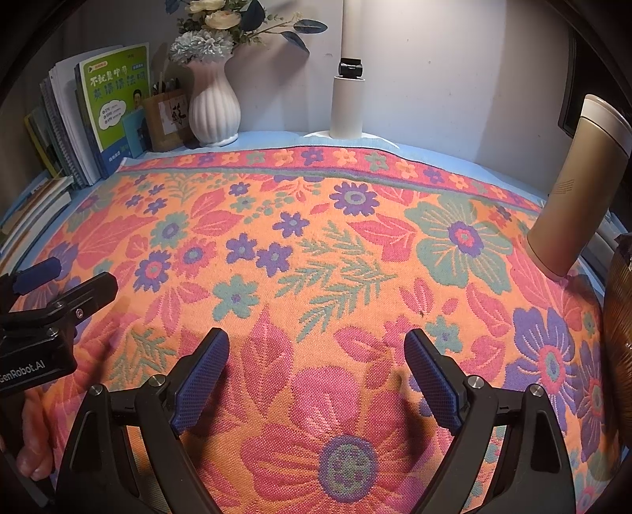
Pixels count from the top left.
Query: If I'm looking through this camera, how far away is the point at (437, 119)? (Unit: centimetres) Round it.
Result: 33 cm
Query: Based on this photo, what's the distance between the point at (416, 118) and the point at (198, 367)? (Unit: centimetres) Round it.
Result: 46 cm
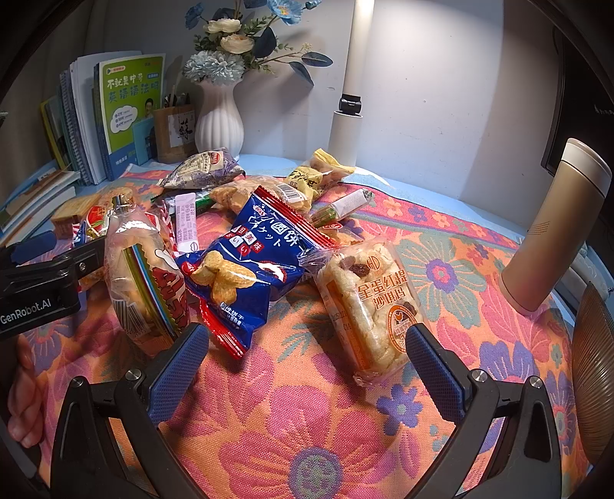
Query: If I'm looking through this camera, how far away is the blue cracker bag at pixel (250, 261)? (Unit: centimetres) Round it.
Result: 15 cm
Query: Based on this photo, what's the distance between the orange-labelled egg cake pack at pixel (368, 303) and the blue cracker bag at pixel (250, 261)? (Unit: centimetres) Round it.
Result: 8 cm
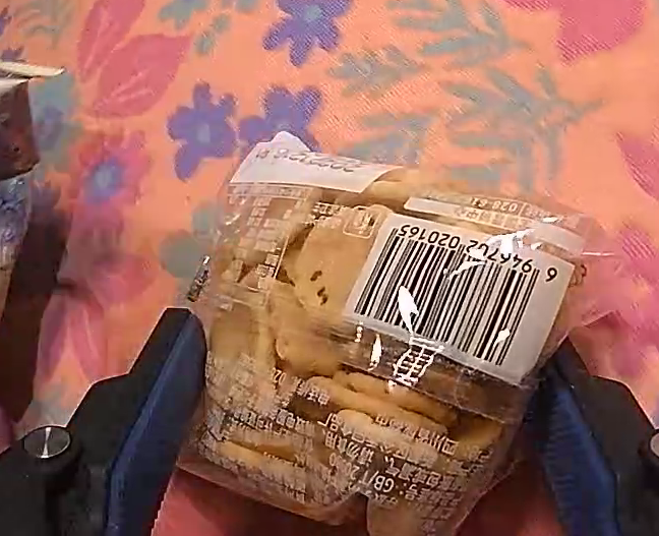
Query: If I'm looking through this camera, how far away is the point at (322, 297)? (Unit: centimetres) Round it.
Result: 11 cm
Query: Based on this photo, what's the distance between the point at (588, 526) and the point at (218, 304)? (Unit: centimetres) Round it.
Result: 8 cm
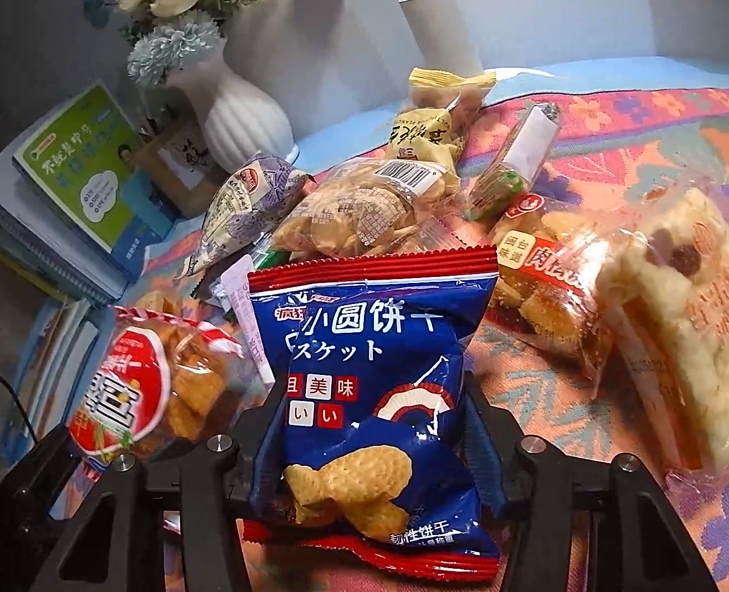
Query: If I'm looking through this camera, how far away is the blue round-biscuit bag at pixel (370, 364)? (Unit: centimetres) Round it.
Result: 10 cm
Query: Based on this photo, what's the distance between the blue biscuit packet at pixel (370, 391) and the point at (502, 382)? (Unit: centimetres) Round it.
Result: 6 cm
